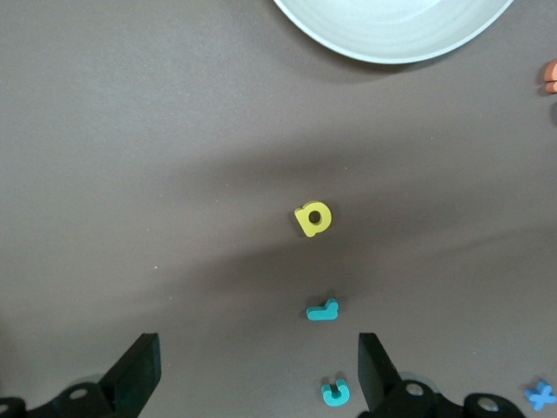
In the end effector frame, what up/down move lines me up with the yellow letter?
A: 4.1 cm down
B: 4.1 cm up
B: 4.1 cm up
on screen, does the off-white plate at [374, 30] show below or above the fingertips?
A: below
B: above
B: above
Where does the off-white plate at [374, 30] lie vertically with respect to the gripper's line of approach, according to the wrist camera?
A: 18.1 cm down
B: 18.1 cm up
B: 18.1 cm up
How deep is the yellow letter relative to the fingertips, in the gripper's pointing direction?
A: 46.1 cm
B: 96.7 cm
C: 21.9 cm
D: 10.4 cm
D: 10.4 cm
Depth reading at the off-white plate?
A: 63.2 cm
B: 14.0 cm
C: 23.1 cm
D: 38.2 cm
C: 23.1 cm
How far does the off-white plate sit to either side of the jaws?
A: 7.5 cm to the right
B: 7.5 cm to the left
A: 7.5 cm to the right
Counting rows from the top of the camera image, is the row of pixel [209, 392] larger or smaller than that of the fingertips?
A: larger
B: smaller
A: larger
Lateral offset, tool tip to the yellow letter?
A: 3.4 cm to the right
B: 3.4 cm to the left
A: 3.4 cm to the right
